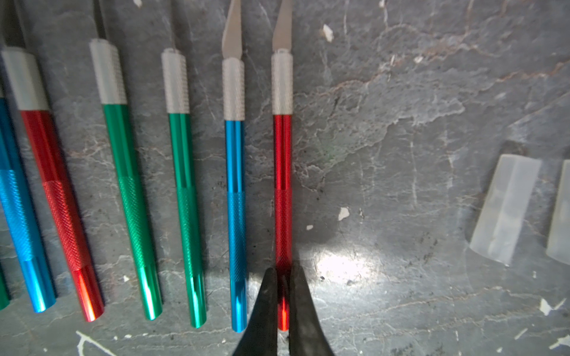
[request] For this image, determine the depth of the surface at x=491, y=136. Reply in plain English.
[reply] Approximately 8.1 cm.
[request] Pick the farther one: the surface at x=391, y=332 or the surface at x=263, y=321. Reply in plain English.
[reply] The surface at x=391, y=332 is farther.
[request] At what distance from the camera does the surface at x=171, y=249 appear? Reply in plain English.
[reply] The depth is 9.6 cm.
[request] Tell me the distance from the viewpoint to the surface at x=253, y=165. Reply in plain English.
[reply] The camera is 8.6 cm from the surface at x=253, y=165.
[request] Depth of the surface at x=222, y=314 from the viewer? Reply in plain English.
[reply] 10.3 cm or so.
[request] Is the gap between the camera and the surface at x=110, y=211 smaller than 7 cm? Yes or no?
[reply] no
